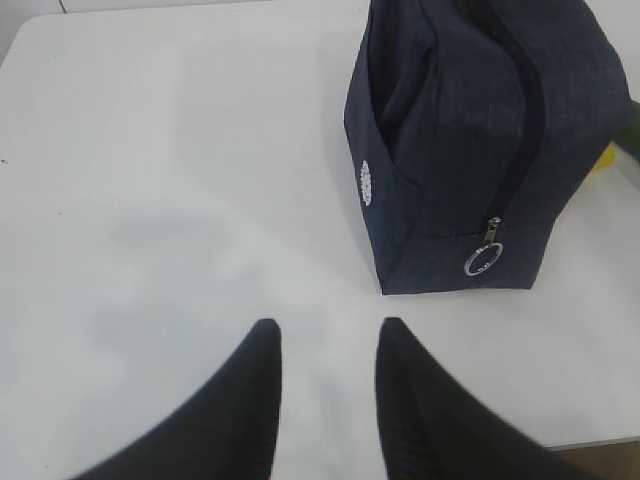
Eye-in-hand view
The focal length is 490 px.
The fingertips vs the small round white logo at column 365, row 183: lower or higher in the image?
In the image, the fingertips appear lower than the small round white logo at column 365, row 183.
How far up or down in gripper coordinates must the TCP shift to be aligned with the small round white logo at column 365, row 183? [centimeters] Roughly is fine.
It's 3 centimeters down.
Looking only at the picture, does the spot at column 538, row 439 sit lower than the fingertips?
Yes.
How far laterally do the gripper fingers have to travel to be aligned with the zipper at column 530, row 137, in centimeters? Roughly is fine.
Best guess: 11 centimeters to the right.
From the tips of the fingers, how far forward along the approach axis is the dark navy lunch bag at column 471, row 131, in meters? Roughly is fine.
About 0.17 meters.
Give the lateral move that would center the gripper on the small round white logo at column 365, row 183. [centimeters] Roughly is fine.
I'd say 3 centimeters to the right.
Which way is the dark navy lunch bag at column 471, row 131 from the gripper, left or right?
right
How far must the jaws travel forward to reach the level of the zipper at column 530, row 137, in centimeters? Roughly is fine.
Approx. 17 centimeters.
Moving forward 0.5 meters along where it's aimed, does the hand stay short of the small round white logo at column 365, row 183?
No
